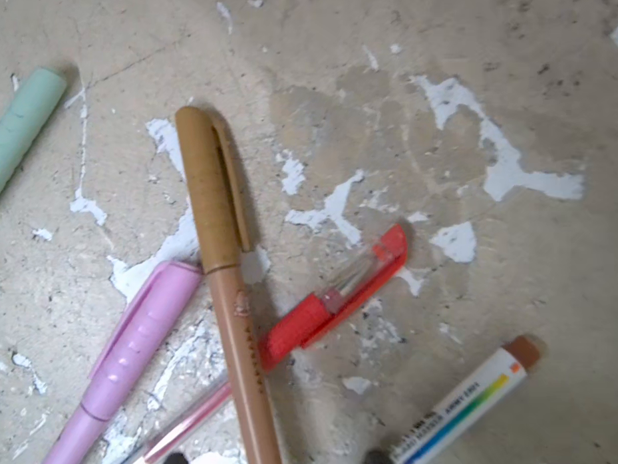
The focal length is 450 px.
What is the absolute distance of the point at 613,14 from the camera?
0.565ft

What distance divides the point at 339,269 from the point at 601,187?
3.73 inches

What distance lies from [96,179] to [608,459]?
202 millimetres

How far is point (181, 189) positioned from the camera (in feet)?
0.547

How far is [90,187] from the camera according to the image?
0.167m

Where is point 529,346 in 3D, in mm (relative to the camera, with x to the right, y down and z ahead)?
(71, 35, 155)

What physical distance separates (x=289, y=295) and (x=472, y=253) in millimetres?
66

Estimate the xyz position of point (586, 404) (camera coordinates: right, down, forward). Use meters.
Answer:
(0.092, 0.054, 0.160)

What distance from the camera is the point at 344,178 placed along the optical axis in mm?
167

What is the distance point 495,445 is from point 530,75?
0.122 m

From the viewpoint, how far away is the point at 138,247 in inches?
6.49

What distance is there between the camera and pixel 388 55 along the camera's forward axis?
0.561 ft

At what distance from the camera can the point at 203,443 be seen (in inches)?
6.24

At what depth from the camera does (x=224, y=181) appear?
0.519 ft

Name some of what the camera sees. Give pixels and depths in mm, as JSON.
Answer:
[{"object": "capped red pen", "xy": [326, 305], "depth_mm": 153}, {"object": "white-and-brown pen", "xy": [456, 402], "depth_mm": 151}, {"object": "pink pen", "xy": [84, 416], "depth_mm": 148}, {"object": "tan pen", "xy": [233, 311], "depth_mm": 145}]
